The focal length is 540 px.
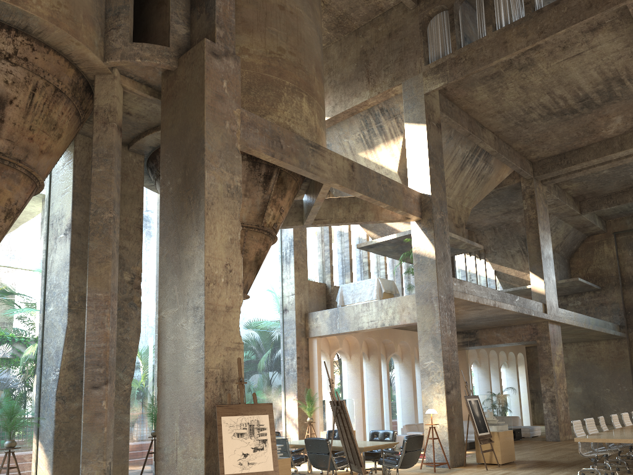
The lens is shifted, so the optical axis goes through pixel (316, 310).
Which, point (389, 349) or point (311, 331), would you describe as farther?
point (389, 349)

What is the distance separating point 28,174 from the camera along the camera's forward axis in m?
7.69

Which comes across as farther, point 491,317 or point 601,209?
point 601,209

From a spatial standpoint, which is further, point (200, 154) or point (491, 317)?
point (491, 317)

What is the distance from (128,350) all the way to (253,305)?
4989 centimetres

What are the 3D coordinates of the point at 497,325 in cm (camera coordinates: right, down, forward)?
(616, 50, 1851)

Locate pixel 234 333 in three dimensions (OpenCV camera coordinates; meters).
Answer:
(-1.07, 0.30, 7.10)

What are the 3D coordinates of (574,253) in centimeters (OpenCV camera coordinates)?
(1247, -279, 2626)

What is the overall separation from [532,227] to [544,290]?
7.28 ft

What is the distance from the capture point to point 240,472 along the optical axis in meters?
6.20

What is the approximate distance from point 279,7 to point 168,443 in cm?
815

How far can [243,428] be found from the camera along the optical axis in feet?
21.1

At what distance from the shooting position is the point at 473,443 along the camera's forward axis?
52.1 feet

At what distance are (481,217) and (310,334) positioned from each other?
433 inches

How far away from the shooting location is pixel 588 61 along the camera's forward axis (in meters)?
13.1

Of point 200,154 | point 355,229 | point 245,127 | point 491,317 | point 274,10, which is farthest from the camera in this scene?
point 355,229

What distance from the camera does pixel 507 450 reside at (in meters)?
12.2

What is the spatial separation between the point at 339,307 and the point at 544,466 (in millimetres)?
6753

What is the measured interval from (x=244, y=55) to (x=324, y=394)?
148ft

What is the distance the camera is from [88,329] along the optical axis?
7.32 meters

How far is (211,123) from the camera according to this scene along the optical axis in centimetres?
729

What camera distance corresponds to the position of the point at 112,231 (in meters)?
7.57

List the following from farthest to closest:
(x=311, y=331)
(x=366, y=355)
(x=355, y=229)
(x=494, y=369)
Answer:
(x=355, y=229) → (x=494, y=369) → (x=366, y=355) → (x=311, y=331)
